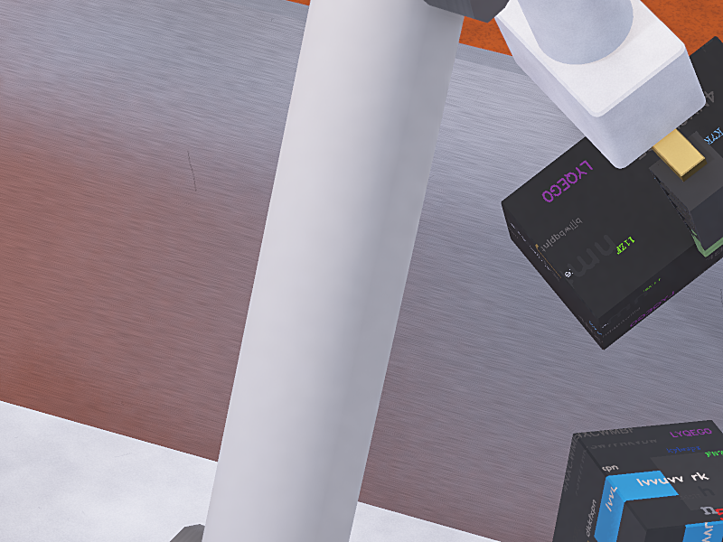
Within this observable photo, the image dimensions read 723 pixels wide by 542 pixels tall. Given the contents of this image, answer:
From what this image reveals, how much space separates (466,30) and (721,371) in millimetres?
2476

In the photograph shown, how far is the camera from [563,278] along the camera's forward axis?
58.11 inches

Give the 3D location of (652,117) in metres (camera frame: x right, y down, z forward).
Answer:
(0.134, -0.071, 1.382)

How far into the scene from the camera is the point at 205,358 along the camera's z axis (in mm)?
1733

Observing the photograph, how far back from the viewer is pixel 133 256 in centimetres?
171.7

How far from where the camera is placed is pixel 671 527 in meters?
1.159

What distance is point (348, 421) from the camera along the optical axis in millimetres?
1090

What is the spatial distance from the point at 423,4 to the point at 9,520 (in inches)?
20.20

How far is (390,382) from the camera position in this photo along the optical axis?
1.702 m

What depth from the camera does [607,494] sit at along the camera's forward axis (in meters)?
1.185

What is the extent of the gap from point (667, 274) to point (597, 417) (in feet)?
0.664

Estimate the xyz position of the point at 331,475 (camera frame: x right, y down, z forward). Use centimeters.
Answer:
(-1.1, 7.5, 109.7)

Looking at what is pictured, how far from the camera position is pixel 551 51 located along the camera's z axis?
1.369 metres

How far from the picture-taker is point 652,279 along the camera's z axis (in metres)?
1.476

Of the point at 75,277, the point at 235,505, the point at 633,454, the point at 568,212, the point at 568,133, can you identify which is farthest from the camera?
the point at 75,277

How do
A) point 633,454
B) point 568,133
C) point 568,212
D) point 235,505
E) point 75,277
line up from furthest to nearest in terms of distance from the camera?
point 75,277, point 568,133, point 568,212, point 633,454, point 235,505

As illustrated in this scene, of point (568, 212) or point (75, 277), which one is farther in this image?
point (75, 277)

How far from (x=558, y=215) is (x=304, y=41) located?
17.37 inches

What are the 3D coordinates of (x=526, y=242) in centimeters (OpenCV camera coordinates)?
(8.3, -1.4, 150.6)

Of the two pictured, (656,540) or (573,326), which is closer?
(656,540)

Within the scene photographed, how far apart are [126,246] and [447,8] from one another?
708 millimetres

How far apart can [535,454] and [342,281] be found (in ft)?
2.114
